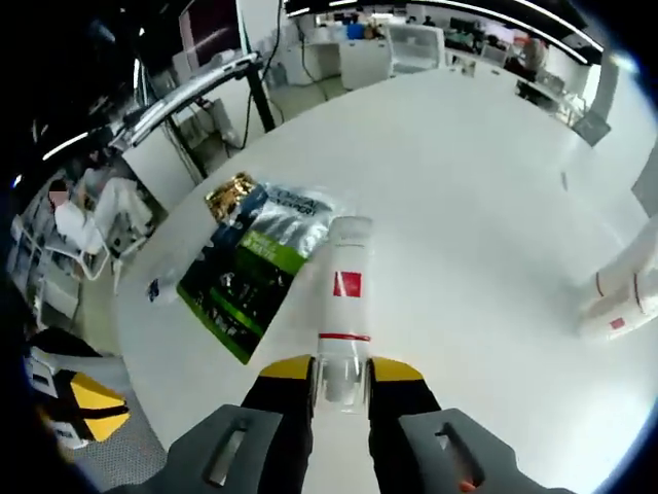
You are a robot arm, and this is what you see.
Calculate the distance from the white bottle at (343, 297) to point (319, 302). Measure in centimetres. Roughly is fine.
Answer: about 4 cm
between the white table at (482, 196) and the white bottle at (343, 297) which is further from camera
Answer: the white table
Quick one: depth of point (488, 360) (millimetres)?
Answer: about 113 mm
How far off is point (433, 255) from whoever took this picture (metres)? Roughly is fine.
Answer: about 0.16 m
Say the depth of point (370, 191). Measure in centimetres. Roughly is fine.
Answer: about 20 cm
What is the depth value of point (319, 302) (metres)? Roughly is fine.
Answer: about 0.15 m
